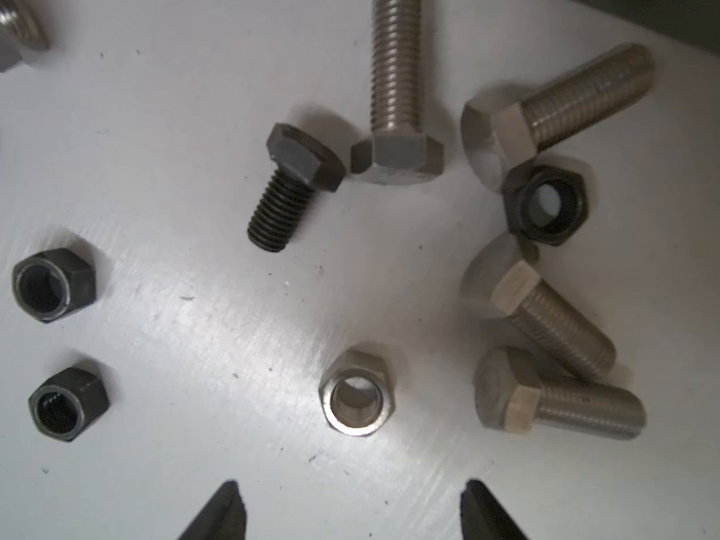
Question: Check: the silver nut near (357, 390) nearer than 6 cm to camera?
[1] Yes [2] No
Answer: 2

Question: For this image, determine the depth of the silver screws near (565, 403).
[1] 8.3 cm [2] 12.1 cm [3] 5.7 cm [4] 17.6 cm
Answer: 2

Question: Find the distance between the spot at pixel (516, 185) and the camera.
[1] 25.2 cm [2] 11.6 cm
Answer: 2

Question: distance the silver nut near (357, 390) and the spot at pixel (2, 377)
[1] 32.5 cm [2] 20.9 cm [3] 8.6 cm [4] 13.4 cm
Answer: 4

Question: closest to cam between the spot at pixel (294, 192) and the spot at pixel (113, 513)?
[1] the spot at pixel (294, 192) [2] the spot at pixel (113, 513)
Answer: 1

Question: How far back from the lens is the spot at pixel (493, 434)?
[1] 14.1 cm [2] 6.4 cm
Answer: 1

